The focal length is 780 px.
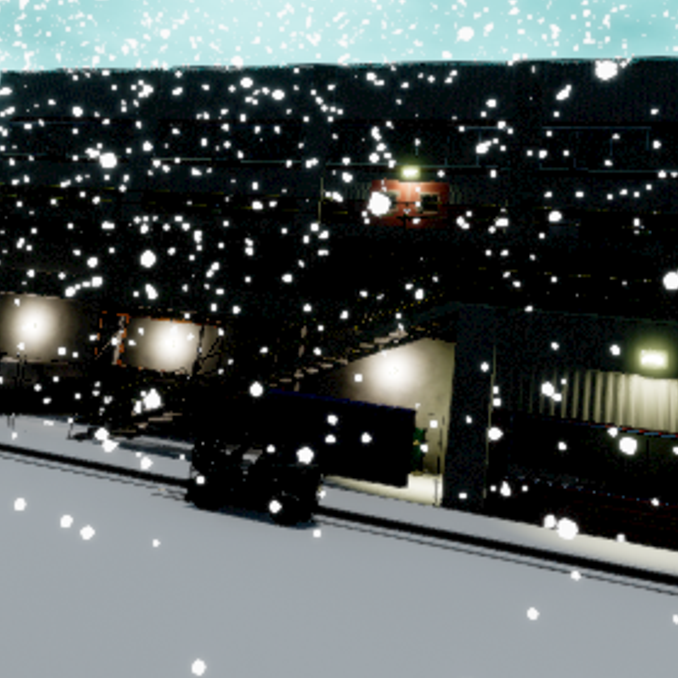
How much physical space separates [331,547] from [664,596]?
19.0 feet

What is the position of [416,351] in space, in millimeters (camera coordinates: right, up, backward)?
(2719, -238, -28351)

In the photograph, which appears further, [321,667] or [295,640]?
[295,640]

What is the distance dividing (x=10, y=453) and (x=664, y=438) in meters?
15.6

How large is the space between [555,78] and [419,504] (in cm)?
1658

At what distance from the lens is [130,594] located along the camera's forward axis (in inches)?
398

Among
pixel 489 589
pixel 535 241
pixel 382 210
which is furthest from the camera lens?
pixel 535 241

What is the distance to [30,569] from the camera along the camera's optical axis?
10463 mm

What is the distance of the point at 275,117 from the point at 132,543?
21857 mm

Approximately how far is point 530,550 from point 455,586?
11.2 ft

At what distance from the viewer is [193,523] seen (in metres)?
14.8

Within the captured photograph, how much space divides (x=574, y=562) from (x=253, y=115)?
72.1 feet

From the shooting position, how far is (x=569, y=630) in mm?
11464

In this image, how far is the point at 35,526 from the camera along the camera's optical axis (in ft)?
42.2

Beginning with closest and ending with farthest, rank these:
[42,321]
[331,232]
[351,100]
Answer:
[331,232], [351,100], [42,321]

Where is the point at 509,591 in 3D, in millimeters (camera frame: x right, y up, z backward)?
(2651, -3878, -13139)

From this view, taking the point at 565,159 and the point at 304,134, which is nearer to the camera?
the point at 565,159

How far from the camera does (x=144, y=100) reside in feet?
106

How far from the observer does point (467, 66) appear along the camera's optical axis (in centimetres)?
2855

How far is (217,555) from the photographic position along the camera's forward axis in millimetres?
12697

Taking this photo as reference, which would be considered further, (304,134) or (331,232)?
(304,134)

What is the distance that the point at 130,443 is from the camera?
81.0 feet

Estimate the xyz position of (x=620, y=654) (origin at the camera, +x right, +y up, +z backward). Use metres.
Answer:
(3.53, -3.88, -10.67)
